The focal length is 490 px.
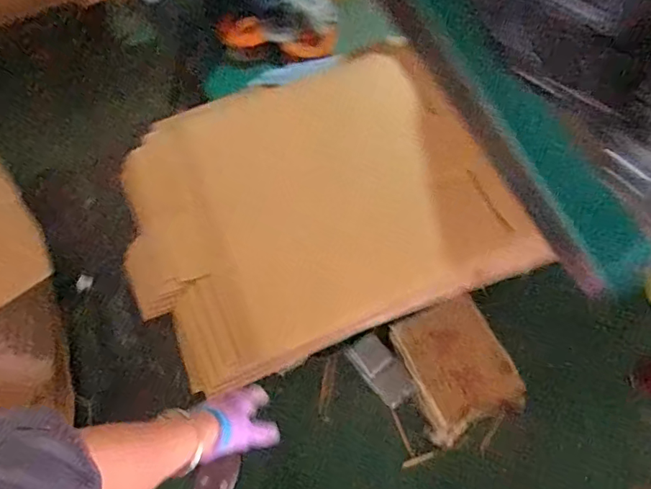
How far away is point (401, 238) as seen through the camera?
0.900m

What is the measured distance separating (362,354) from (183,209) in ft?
1.986

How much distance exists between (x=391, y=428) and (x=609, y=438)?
48.3 cm

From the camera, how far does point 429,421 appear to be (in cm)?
115.7

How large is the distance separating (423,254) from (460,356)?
396mm

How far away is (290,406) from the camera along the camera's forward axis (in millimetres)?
1214

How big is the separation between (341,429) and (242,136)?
0.748 m

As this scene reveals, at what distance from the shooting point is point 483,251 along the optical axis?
2.883 feet

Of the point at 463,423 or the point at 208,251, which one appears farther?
the point at 463,423

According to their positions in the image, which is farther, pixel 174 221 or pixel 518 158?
pixel 174 221

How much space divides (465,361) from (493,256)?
0.379 m

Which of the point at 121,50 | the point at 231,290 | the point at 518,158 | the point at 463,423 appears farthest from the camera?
the point at 121,50

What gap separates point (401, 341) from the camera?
1.189m

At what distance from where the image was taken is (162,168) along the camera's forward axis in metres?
0.898

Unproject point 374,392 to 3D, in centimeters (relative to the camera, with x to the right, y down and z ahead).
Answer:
(12.2, 37.2, 122.0)

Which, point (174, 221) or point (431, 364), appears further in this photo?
point (431, 364)

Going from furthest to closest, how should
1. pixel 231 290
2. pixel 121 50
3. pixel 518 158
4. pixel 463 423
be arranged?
1. pixel 121 50
2. pixel 463 423
3. pixel 231 290
4. pixel 518 158

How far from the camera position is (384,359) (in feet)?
4.055

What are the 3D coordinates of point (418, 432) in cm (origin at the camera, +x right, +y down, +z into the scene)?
(22.8, 46.3, 119.7)

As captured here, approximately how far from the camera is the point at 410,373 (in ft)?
3.863

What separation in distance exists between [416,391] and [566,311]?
1.340 ft

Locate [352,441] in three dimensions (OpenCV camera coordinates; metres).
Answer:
(0.067, 0.489, 1.203)

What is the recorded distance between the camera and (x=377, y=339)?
4.083ft
